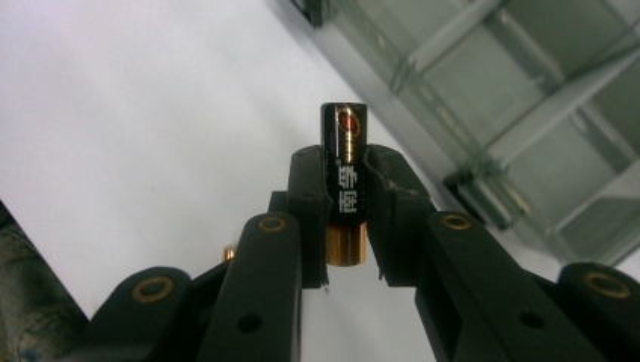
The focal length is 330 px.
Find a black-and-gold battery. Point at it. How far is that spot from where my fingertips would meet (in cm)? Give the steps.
Where the fingertips would meet: pixel (345, 206), depth ≈ 11.2 cm
Black-and-gold battery: pixel (343, 124), depth ≈ 9.5 cm
Ahead = object depth − fingertip depth = 9.5 − 11.2 = -1.7 cm
Right of the fingertips ≈ -0.2 cm
Down from the fingertips ≈ -2.5 cm
Straight-line distance = √(ahead² + right² + down²) = √((-1.7)² + (-0.2)² + (-2.5)²) = 3.0 cm
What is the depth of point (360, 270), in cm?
15.5
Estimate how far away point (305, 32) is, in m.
0.157
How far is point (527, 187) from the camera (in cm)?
15.0
